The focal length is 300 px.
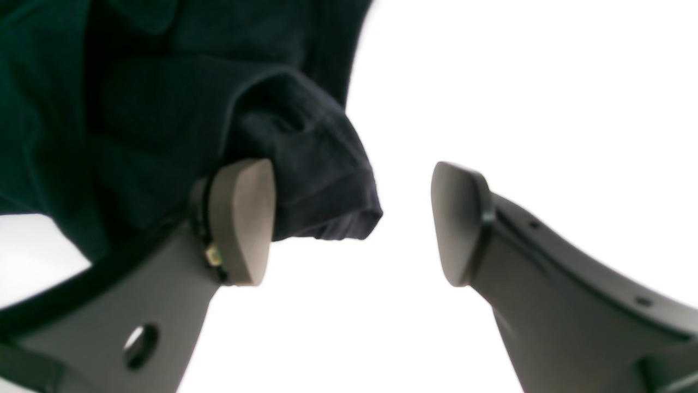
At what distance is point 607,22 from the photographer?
5.90 inches

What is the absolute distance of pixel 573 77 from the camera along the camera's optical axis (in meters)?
0.155

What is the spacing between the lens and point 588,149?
161mm

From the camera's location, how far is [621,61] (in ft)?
0.503

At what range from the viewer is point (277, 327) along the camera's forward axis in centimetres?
18.0

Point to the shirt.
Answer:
(316, 180)

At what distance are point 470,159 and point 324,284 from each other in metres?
0.108

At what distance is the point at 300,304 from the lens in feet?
0.583

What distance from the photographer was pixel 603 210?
0.167 metres

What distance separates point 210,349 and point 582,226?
0.760 feet

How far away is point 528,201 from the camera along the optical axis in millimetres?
167

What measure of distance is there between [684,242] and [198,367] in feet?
0.985

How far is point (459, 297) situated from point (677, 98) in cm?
15.9

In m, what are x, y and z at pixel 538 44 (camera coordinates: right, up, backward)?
(0.097, 0.078, -0.152)

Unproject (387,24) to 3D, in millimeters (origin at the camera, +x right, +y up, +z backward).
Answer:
(19, 87, -150)
